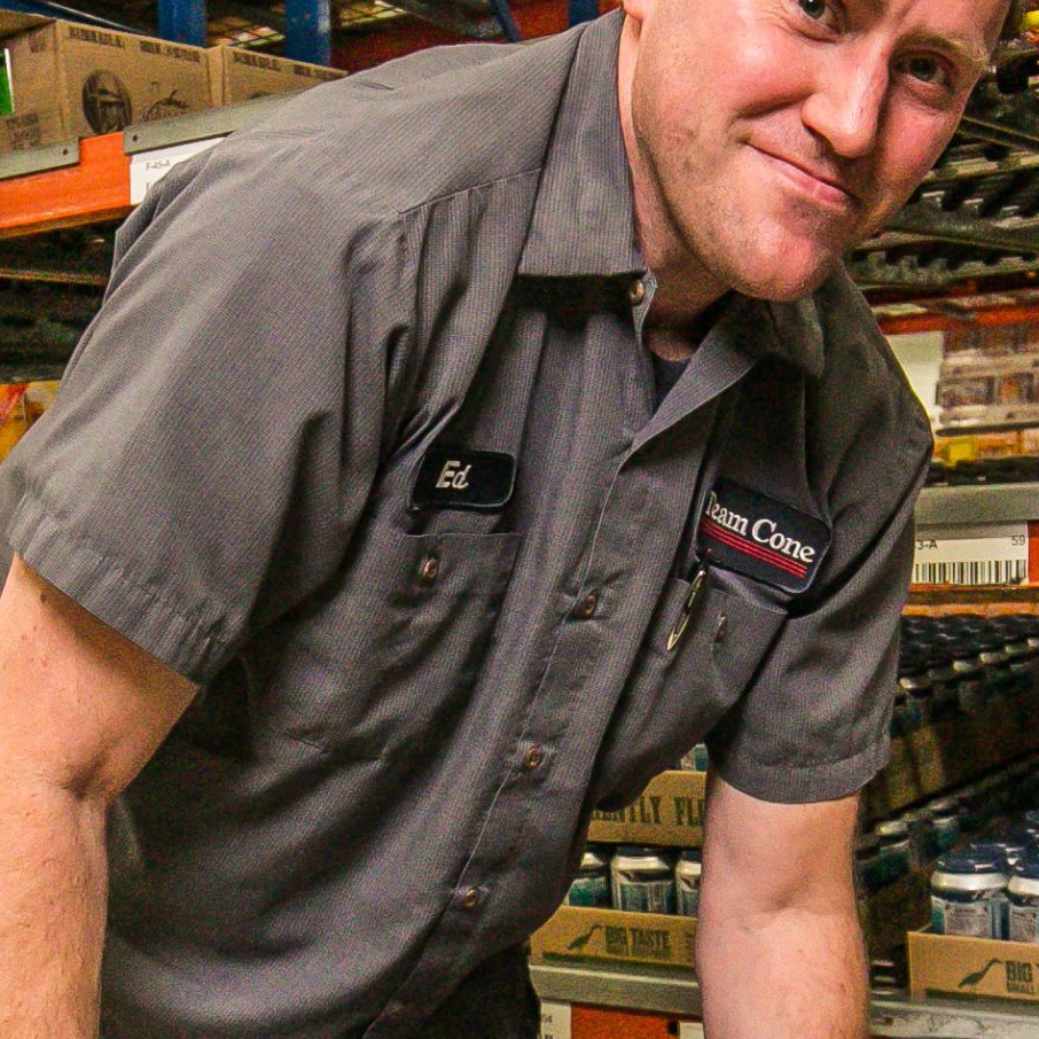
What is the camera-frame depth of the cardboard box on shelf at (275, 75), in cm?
298.4
